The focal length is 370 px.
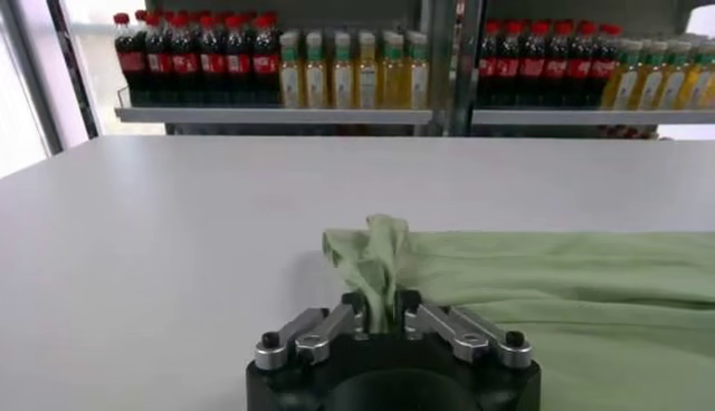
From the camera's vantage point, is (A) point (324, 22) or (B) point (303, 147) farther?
(A) point (324, 22)

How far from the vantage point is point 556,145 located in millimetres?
547

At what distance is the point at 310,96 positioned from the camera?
105.2cm

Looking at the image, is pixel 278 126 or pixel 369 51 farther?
pixel 278 126

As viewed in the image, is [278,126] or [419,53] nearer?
[419,53]

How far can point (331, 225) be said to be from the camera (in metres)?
0.334

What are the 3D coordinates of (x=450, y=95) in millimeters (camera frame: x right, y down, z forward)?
(246, -305, 970)

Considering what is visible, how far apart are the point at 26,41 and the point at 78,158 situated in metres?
1.632

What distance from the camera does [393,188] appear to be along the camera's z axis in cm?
40.4

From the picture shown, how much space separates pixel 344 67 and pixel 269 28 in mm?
227

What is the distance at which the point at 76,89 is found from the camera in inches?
35.85

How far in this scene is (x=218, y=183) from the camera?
1.321 feet

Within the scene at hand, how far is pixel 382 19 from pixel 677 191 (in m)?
1.121

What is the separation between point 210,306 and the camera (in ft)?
0.781

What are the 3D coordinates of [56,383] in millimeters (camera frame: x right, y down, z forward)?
(-153, 88, 186)

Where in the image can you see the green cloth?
(380, 268)

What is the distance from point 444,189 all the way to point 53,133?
2007 mm

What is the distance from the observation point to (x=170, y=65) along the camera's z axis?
99.5 cm
